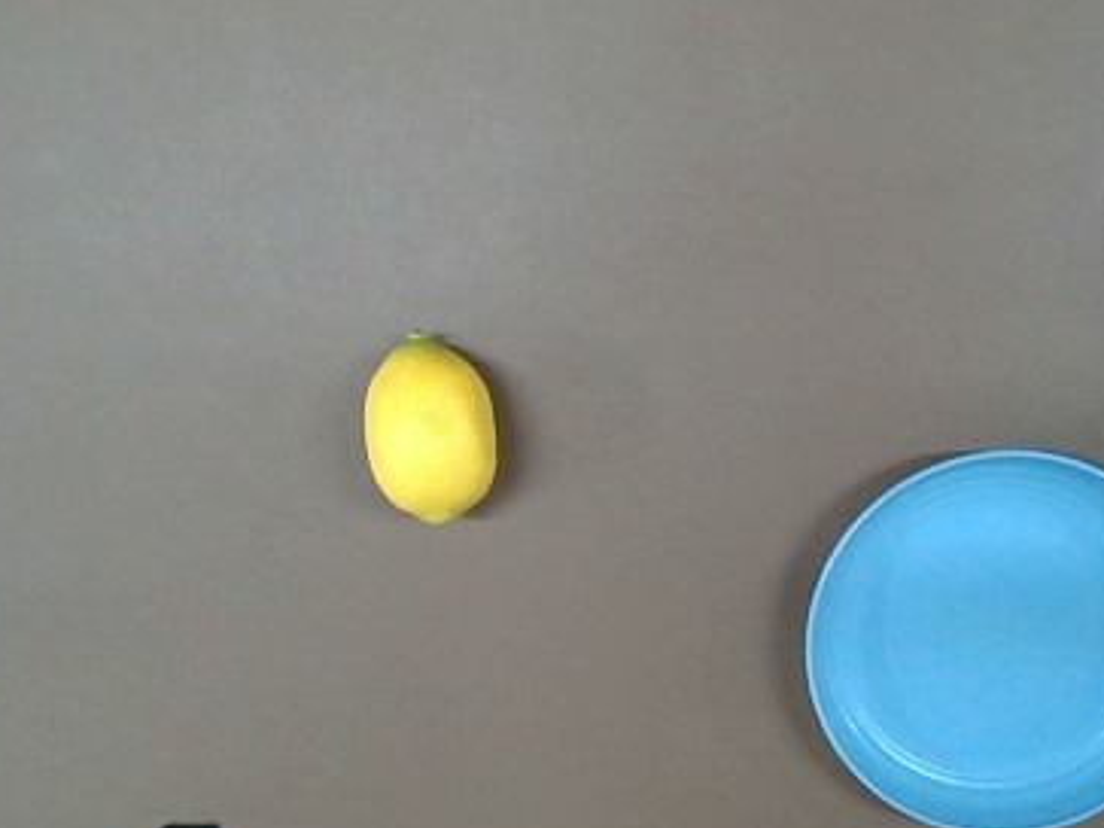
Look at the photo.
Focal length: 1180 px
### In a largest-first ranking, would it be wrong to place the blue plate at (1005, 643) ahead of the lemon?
no

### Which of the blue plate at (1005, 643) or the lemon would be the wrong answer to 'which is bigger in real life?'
the lemon

